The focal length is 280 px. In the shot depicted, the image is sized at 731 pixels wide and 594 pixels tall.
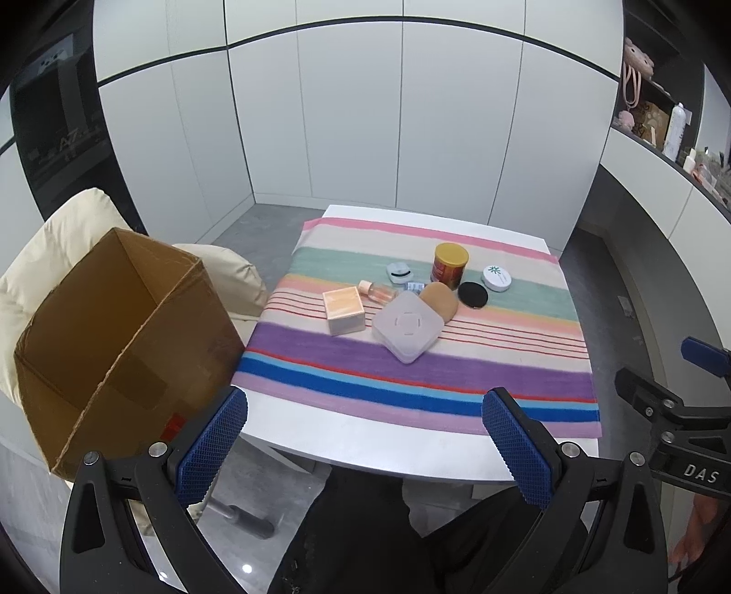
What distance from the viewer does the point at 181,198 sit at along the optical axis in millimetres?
1051

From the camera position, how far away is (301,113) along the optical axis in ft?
3.564

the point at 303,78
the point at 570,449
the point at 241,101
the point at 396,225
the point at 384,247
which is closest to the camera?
the point at 570,449

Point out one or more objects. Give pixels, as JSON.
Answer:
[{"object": "cream padded chair", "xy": [59, 228]}, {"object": "open cardboard box", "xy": [119, 338]}]

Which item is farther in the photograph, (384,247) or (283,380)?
(384,247)

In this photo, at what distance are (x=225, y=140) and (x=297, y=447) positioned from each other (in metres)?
1.523

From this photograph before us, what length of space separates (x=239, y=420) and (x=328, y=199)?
4.904 feet

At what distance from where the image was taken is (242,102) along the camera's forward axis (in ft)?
3.559

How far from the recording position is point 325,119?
1085 mm

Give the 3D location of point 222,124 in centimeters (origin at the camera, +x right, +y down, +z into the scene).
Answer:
(-73.8, -96.6, 109.2)

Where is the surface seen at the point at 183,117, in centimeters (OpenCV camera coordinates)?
(-81.6, -87.0, 84.9)

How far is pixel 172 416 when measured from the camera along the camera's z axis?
0.875 feet

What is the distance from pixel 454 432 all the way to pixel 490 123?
1.144 meters

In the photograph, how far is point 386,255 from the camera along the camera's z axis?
0.525 m

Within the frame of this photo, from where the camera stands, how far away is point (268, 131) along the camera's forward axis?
120.2 cm

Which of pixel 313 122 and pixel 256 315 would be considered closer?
pixel 256 315

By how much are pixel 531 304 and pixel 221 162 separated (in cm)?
152.4

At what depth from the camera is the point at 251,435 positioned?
0.309m
